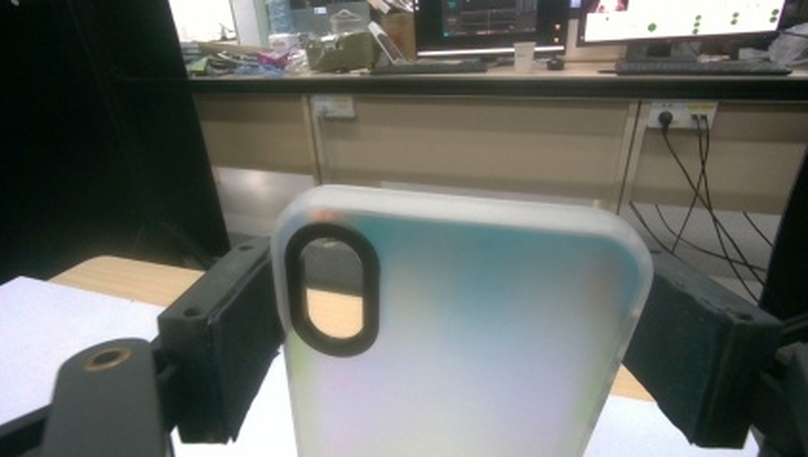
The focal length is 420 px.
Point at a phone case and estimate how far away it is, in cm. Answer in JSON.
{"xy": [505, 282], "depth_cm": 7.6}
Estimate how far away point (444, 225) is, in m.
0.072
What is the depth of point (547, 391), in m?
0.086
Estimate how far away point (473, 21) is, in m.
1.639
